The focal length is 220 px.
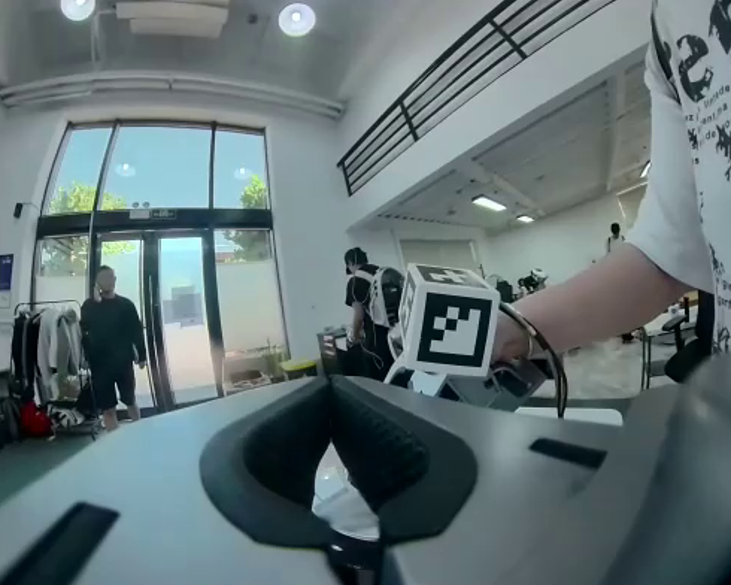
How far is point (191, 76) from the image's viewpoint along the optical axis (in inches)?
78.65

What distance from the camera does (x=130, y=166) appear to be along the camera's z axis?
7.104 feet

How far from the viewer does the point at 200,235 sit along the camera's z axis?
9.690ft

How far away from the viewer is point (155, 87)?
185.0cm
